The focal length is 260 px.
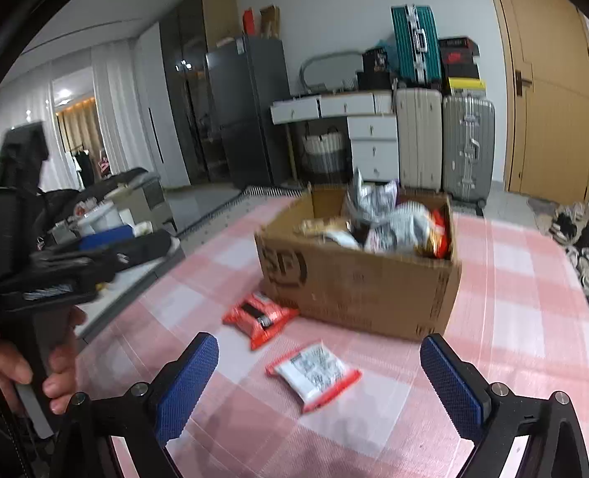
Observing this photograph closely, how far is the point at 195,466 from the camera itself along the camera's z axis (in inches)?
6.27

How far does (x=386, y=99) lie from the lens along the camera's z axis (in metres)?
1.63

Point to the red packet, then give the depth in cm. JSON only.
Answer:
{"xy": [260, 313], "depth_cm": 30.4}

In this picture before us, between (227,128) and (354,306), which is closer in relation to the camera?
(354,306)

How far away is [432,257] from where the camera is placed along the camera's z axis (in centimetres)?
22.3

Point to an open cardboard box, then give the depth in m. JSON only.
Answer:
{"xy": [362, 286], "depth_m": 0.236}

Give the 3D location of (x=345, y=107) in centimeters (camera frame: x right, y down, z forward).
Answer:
(38.3, -107.8, 183.5)

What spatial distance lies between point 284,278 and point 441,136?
182.0 centimetres

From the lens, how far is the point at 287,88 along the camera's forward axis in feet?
8.20

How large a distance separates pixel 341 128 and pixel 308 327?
214.4cm

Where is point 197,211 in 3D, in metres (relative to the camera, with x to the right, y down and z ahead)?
(-1.049, -0.316, 2.599)

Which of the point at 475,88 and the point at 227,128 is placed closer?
the point at 475,88

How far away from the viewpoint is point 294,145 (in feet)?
8.08

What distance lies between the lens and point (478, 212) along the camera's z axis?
5.046ft

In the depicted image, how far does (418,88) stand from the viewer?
4.802ft

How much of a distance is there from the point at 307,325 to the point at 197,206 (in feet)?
8.93

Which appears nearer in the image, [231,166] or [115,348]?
[115,348]

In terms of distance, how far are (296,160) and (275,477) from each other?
259.1 centimetres

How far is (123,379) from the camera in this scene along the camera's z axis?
0.26 metres
